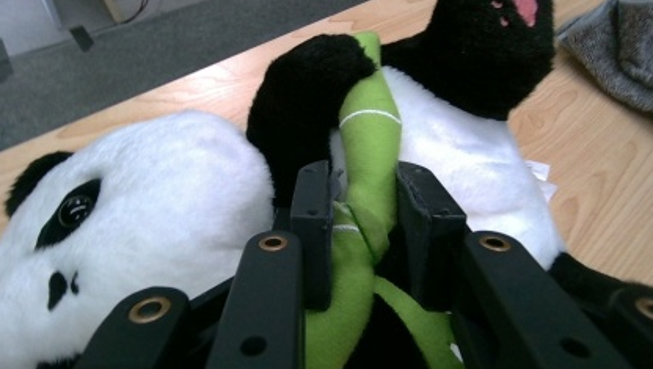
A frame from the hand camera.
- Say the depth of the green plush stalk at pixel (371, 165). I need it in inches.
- Depth: 3.9 inches.
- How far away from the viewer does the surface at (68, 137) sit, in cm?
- Looks like 23.0 centimeters.
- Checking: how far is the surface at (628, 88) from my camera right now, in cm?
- About 27.0 centimeters.
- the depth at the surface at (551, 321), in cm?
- 5.2 centimeters or so.
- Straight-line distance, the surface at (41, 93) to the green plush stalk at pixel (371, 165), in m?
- Straight line: 1.362 meters.
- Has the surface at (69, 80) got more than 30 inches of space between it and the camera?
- yep
